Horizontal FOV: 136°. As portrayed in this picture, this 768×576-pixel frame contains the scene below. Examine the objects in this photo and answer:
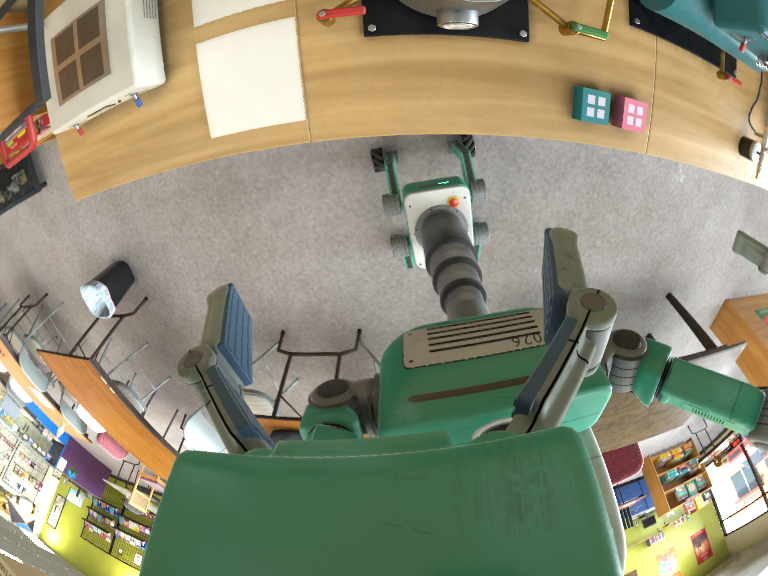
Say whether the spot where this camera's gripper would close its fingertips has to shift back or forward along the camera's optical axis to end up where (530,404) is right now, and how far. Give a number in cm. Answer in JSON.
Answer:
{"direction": "back", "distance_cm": 6.8}

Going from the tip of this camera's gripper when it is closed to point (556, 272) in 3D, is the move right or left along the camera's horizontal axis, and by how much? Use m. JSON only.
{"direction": "right", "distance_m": 0.053}

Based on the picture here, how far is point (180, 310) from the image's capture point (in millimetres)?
1935

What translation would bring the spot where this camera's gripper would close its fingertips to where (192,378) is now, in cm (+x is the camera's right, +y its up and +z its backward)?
(-5.9, -3.2, 4.2)

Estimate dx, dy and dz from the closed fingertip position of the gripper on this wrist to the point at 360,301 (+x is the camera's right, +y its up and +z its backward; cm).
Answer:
(-13.6, -8.2, -173.0)

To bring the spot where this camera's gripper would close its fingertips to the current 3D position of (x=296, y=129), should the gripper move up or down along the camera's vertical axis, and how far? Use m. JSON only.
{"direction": "up", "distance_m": 0.278}

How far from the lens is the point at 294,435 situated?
52.81 inches

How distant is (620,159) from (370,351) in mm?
1810

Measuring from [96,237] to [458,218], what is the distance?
2.288m

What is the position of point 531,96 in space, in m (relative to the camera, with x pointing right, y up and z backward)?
(0.263, 0.341, -0.465)

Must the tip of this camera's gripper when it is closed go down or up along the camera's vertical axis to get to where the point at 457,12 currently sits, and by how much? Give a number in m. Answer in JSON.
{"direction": "up", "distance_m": 0.368}

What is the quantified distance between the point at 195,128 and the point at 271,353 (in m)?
1.862

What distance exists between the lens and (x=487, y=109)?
0.487 meters

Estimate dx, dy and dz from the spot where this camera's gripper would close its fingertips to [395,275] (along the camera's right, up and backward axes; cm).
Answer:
(6.2, 6.4, -162.2)

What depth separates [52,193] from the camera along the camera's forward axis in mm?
1356

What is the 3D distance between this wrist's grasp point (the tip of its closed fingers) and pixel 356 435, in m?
0.425

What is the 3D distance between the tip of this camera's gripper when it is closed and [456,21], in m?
0.420

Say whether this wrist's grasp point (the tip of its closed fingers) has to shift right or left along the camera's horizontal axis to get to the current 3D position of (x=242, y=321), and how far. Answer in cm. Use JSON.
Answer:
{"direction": "left", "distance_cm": 5.9}

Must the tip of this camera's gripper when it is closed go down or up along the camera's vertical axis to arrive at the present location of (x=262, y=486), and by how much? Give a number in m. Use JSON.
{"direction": "down", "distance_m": 0.034}

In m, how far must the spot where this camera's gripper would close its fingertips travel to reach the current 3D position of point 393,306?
1.753
